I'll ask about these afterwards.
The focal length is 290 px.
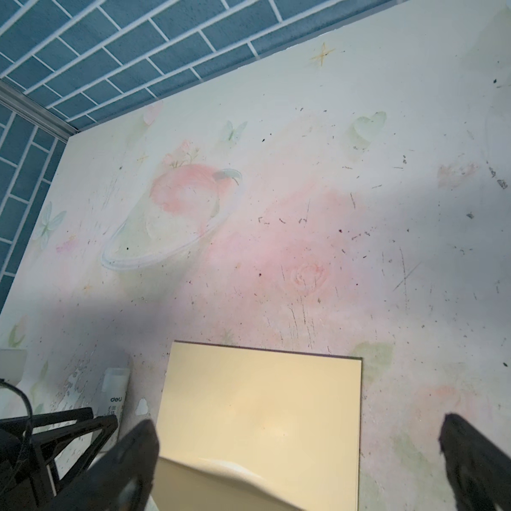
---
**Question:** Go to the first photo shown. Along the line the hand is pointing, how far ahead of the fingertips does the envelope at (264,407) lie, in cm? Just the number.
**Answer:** 11.9

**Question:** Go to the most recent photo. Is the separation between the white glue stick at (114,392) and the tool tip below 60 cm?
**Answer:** Yes

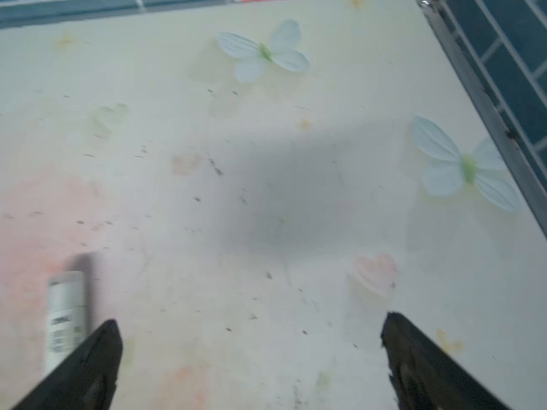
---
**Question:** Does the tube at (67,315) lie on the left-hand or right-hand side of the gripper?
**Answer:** left

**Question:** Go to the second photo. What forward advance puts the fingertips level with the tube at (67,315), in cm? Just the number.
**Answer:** 8.3

